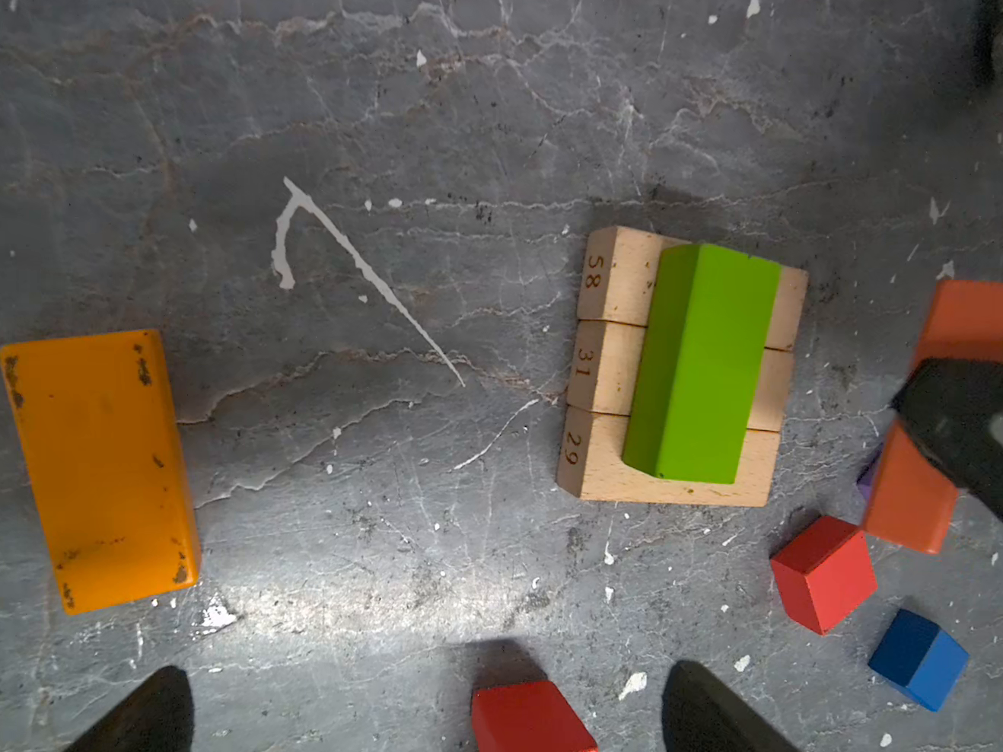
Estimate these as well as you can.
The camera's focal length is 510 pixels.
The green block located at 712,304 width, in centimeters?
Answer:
~3.3 centimeters
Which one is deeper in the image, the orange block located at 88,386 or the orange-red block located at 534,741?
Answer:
the orange-red block
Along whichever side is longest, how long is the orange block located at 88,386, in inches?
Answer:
~2.3 inches
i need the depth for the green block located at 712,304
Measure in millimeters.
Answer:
~137 millimeters
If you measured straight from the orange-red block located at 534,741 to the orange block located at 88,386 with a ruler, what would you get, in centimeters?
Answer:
~14.8 centimeters
